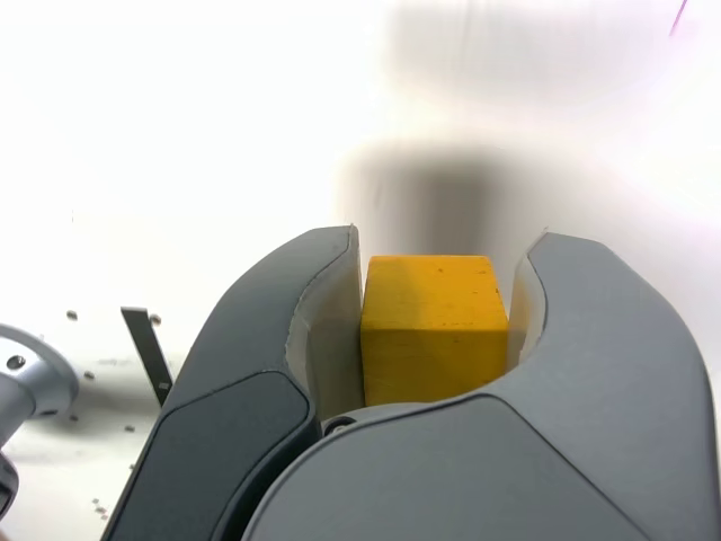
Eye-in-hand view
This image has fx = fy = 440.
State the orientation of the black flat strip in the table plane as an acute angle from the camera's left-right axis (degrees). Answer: 89
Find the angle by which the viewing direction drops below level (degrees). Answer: 55
